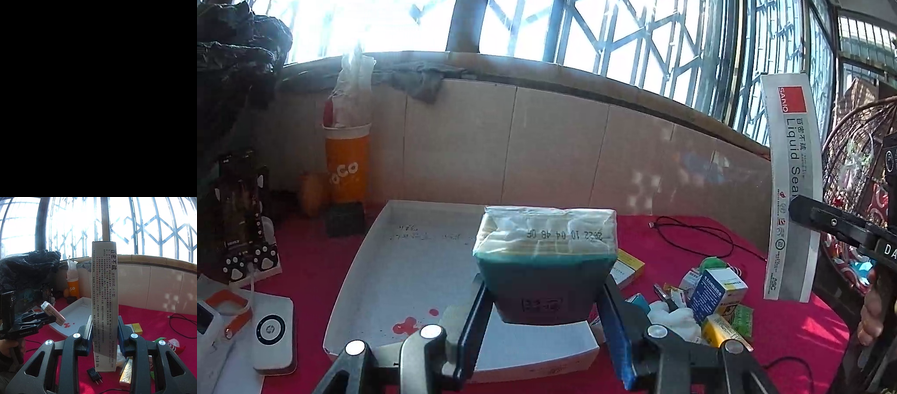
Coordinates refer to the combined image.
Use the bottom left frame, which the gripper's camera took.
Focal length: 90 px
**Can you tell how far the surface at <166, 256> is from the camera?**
About 512 millimetres.

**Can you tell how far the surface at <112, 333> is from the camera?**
About 92 millimetres.

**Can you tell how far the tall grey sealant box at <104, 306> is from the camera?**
About 91 millimetres.

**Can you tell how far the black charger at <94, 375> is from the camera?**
About 187 millimetres.

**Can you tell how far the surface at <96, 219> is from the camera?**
About 627 millimetres.

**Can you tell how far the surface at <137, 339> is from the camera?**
About 67 millimetres.

